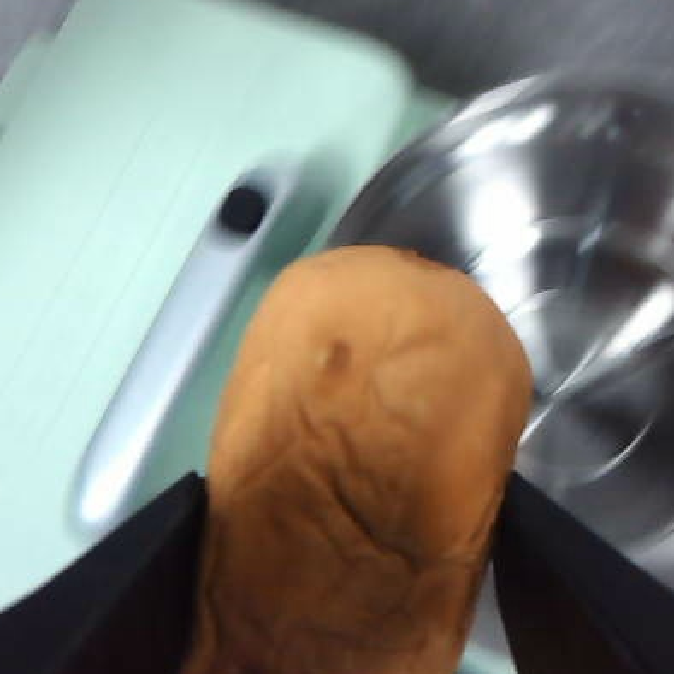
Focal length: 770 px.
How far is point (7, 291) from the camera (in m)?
0.305
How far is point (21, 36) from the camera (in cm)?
45.2
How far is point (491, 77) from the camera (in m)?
0.381
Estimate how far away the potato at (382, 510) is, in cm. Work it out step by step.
Real size ≈ 4.0 cm
Edge pixels: (208, 467), (490, 537)
Apparent size = √((490 − 208)² + (537 − 467)²) = 291 px
Depth = focal length × real size / apparent size = 770 × 4.0 / 291 = 10.6 cm
